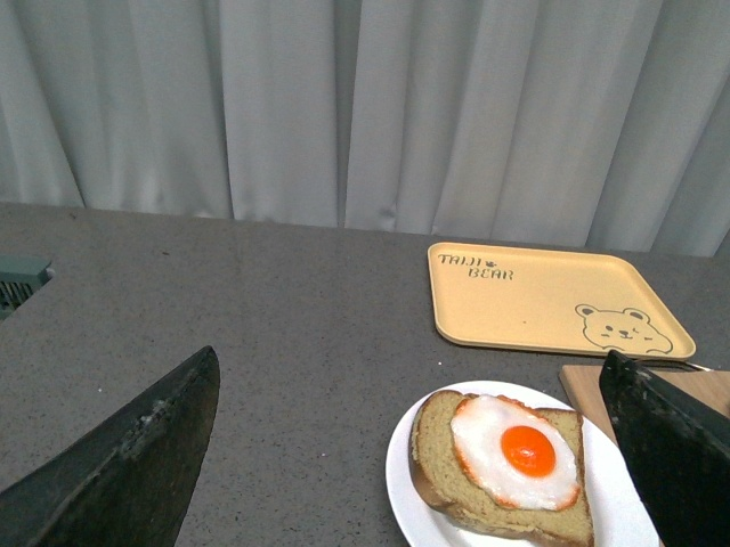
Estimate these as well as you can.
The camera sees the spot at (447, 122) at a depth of 64.8 cm.
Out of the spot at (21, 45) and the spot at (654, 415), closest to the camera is the spot at (654, 415).
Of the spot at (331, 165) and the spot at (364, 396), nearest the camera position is the spot at (364, 396).
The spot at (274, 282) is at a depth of 61.0 cm.
